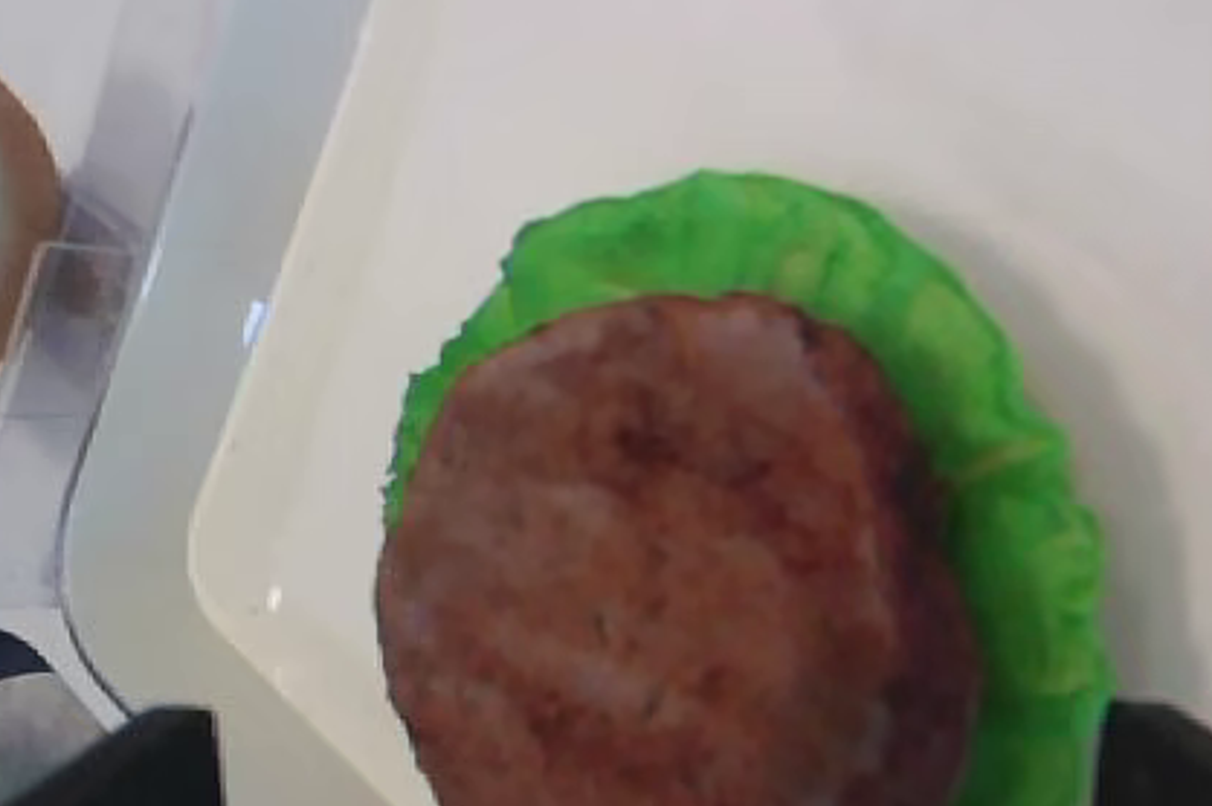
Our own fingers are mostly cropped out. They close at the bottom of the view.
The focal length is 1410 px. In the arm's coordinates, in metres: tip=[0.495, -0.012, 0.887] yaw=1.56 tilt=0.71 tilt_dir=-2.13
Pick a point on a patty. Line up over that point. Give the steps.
Patty: pixel (682, 659)
Going straight down, the gripper lands at: (925, 709)
Gap right in the picture ≈ -0.027 m
Gap up in the picture ≈ 0.005 m
Picture right, in the arm's axes = (cos(yaw), sin(yaw)) = (cos(1.56), sin(1.56)) = (0.011, 1.000)
Picture up, in the arm's axes = (-sin(yaw), cos(yaw)) = (-1.000, 0.011)
Move = gap right × picture right + gap up × picture up = -0.027 × (0.011, 1.000) + 0.005 × (-1.000, 0.011) = (-0.005, -0.027) m
Goal = tip + move = (0.495, -0.012) + (-0.005, -0.027) = (0.490, -0.039) m
Length of the move = √((-0.005)² + (-0.027)²) = 0.027 m
Already lined up (within 0.02 m)? 0.027 ≥ 0.02, so no
